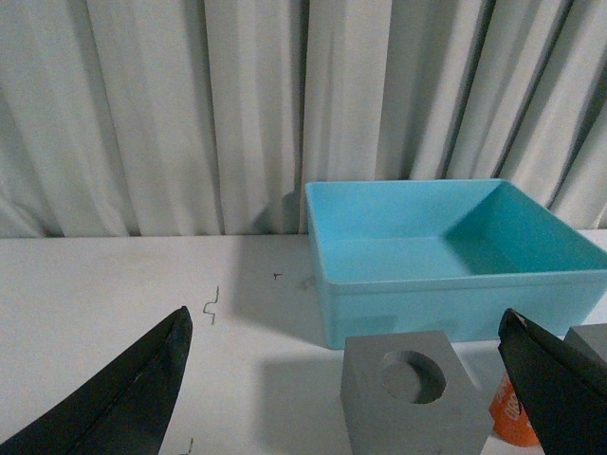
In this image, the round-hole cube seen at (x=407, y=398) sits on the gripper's right.
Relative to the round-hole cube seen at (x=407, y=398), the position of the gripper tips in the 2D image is higher.
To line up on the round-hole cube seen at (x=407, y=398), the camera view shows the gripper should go down.
